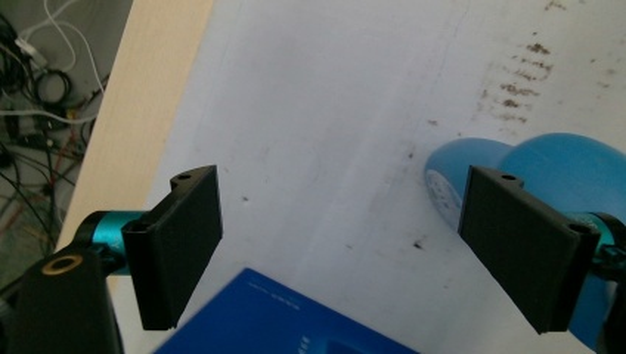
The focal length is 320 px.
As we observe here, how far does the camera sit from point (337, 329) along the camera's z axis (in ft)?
0.841

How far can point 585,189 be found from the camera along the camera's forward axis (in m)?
0.107

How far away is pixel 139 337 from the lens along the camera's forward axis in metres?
0.318

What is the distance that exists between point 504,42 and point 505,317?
0.733 feet

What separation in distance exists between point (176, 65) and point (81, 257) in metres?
0.286

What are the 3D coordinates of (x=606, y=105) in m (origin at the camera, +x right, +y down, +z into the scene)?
(0.224, -0.054, 0.241)

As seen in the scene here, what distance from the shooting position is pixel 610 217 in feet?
0.258

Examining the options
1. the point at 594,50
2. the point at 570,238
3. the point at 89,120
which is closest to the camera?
the point at 570,238

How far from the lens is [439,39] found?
0.839 feet

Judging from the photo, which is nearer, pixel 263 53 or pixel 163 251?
pixel 163 251

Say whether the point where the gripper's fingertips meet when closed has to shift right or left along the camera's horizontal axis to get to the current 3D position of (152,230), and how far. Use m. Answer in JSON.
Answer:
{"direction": "left", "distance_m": 0.045}

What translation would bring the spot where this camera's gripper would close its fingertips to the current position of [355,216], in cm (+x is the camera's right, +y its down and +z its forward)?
(2.7, 2.8, 16.3)

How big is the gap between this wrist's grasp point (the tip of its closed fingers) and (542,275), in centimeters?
6.0

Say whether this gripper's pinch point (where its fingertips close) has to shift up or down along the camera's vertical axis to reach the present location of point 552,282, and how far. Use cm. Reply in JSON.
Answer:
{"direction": "down", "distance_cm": 1.7}

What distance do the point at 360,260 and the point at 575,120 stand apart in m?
0.201

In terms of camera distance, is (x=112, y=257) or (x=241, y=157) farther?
(x=241, y=157)

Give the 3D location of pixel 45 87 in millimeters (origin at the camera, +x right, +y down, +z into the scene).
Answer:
(-929, -309, 1105)

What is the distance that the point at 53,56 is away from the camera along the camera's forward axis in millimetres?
1096

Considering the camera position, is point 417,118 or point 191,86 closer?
point 417,118

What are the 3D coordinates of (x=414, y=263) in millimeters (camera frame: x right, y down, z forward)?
(87, 74, 270)

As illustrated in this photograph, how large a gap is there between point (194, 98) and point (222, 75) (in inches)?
1.31

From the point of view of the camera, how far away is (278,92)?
27.8 cm

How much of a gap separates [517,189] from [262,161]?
0.734 feet

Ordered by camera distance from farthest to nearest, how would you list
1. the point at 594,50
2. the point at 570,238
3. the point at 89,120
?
the point at 89,120, the point at 594,50, the point at 570,238

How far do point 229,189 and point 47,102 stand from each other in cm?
120.4

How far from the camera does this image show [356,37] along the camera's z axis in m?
0.265

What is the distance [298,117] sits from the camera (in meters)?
0.277
